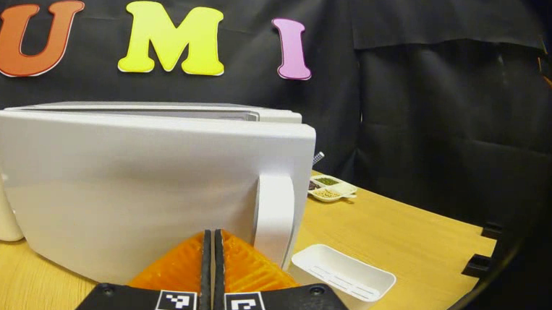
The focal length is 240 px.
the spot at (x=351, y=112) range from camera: 41.0 in.
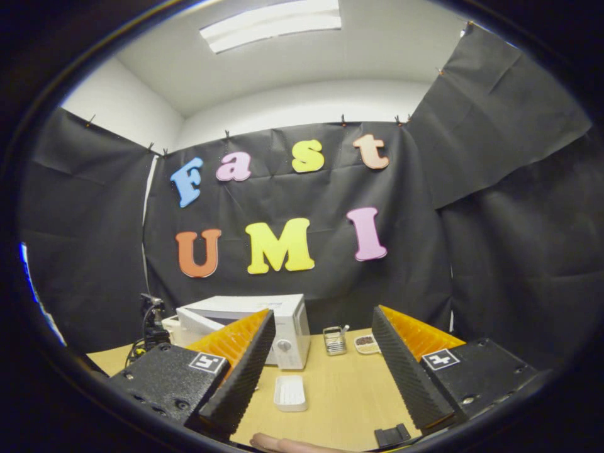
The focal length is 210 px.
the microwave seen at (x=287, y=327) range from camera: 19.8 in.
